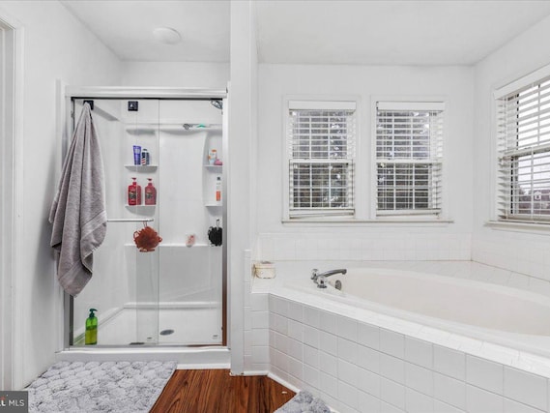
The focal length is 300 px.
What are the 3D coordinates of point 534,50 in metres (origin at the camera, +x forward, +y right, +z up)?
(2.18, 1.88, 1.13)

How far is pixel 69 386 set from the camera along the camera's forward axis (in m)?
1.60

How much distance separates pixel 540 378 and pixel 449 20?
89.0 inches

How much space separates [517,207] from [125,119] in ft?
9.87

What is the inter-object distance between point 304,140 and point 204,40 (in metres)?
1.21

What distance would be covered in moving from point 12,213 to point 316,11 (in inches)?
87.8

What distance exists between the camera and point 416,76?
2.79 metres

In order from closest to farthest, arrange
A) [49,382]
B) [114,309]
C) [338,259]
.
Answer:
1. [49,382]
2. [114,309]
3. [338,259]

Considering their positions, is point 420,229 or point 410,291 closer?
point 410,291

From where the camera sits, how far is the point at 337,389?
1391 mm

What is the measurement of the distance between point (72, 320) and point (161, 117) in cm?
146

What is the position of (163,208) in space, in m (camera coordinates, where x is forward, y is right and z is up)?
(2.02, -0.76, -0.01)

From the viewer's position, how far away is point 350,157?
9.15ft

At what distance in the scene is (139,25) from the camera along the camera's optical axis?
229 centimetres

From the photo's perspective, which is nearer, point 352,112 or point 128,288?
point 128,288

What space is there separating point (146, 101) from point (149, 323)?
150cm

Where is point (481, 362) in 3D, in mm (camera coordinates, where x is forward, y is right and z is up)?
(1019, 703, -529)

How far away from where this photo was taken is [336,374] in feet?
4.58

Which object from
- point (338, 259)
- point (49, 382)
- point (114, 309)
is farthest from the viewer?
point (338, 259)

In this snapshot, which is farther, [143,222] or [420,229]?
[420,229]

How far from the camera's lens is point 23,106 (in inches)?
63.5

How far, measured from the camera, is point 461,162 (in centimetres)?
279

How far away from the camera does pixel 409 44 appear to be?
95.9 inches
